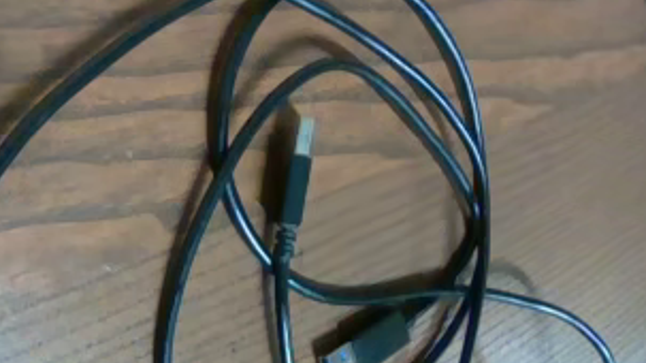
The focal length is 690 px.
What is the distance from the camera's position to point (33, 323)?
16.6 cm

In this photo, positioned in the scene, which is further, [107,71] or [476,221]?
[476,221]

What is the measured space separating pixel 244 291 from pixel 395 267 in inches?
2.75

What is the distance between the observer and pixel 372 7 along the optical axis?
252mm

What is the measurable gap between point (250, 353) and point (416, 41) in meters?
0.13

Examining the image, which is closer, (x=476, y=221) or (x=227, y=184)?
(x=227, y=184)

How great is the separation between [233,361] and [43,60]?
104 mm

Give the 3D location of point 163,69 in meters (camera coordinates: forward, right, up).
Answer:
(0.193, -0.045, 0.031)

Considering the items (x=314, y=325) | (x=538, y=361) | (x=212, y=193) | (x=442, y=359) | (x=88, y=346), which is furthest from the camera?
(x=538, y=361)

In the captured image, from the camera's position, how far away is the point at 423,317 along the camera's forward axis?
0.888ft

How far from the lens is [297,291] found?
8.84 inches

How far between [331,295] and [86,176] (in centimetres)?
9.5

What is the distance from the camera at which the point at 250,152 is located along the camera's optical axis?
0.21 meters

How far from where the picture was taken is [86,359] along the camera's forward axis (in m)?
0.17

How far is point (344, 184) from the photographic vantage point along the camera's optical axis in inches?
9.51

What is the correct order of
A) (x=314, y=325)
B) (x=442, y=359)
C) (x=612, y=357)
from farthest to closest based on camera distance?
(x=612, y=357), (x=442, y=359), (x=314, y=325)

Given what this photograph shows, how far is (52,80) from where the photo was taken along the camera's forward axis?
0.560 ft

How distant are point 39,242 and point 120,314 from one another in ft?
0.10

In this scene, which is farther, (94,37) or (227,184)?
(227,184)

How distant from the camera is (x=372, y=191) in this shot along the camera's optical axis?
0.825 feet

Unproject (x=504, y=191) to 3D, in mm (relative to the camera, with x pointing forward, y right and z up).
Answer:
(307, 76, -5)

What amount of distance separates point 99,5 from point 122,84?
0.02 meters

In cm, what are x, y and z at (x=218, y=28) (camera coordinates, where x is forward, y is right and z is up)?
(20.7, -3.1, 4.5)
